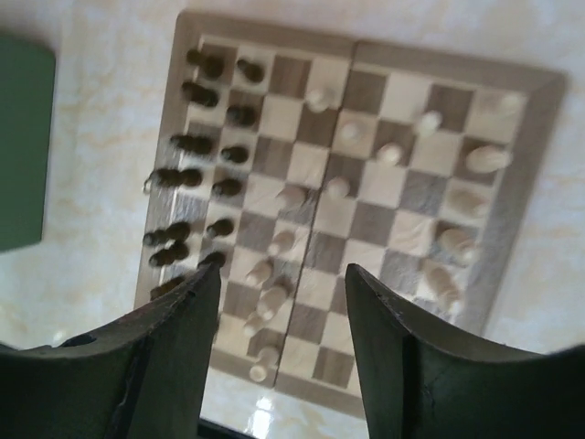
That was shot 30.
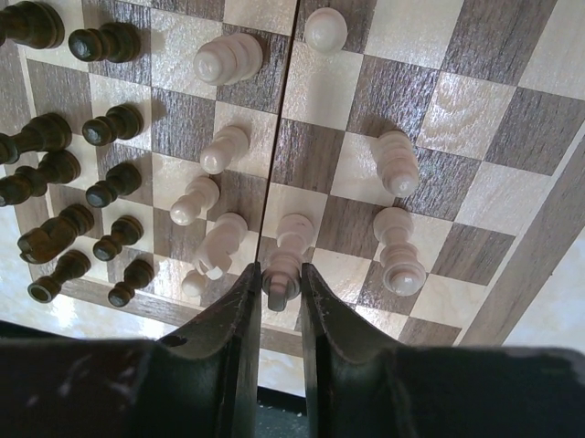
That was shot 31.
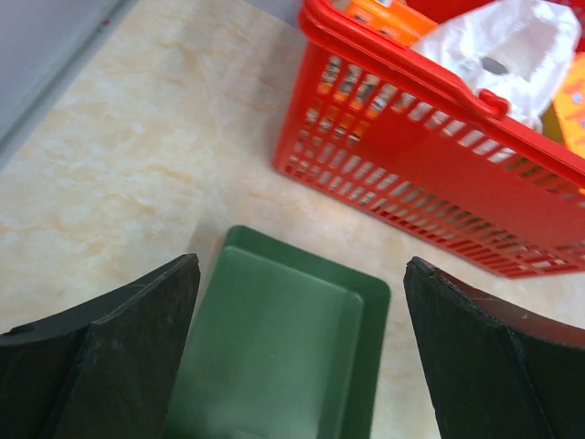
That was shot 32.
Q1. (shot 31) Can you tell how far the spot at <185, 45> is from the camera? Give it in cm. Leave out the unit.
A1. 14.6

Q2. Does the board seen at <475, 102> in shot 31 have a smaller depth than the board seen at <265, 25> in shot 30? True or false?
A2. true

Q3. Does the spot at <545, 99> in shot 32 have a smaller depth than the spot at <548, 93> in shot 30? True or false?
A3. false

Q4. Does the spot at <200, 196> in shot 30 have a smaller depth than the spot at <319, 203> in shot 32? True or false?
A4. true

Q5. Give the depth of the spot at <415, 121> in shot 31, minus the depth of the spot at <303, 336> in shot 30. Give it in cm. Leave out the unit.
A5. -14.7

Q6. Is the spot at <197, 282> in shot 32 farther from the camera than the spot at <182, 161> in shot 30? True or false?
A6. false

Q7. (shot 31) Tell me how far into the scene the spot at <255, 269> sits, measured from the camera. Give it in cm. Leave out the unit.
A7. 13.2

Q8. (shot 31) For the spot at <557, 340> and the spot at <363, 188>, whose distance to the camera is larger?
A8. spot at <557, 340>

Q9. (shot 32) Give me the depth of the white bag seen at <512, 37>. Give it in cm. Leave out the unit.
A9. 31.3

